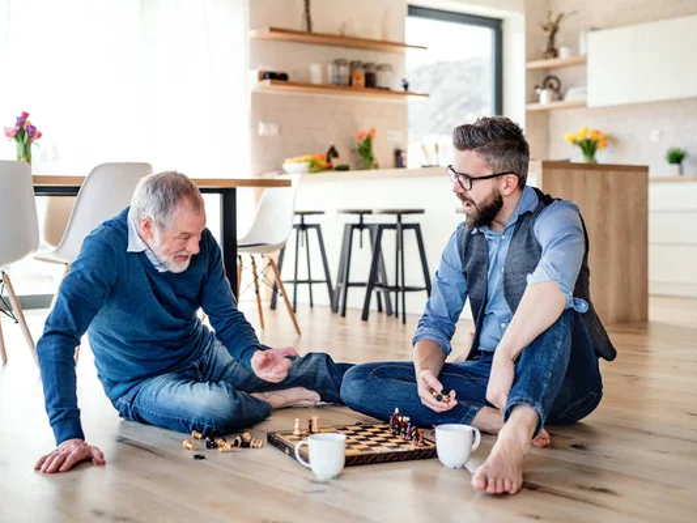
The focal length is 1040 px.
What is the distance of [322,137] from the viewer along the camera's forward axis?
7756mm

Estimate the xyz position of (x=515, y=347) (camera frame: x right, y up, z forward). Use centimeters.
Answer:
(37, -19, 228)

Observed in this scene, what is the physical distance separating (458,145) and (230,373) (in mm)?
985

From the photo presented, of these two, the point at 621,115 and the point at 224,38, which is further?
the point at 621,115

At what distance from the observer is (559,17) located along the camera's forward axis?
8.80 m

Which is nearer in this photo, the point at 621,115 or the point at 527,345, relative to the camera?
the point at 527,345

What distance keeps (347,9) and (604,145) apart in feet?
7.69

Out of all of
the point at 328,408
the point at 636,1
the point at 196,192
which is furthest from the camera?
the point at 636,1

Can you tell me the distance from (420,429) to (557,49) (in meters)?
6.94

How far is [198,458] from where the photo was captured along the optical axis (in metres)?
2.48

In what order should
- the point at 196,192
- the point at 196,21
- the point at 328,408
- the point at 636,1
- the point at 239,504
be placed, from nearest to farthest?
the point at 239,504, the point at 196,192, the point at 328,408, the point at 196,21, the point at 636,1

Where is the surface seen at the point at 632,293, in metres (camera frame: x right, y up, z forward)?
(1.58, -0.18, 5.83)

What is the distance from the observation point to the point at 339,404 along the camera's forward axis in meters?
3.24

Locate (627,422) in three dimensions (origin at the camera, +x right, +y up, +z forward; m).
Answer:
(0.79, -0.46, 2.96)

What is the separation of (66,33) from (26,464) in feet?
14.8

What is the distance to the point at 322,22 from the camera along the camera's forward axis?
768cm

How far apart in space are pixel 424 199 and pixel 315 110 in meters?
1.78

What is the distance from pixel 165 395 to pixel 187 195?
0.58 metres

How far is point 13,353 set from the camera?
4586 millimetres

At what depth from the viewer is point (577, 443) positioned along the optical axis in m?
2.68

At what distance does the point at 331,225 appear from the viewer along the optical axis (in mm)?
6972

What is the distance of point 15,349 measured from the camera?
4.73 m

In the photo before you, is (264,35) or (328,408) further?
(264,35)
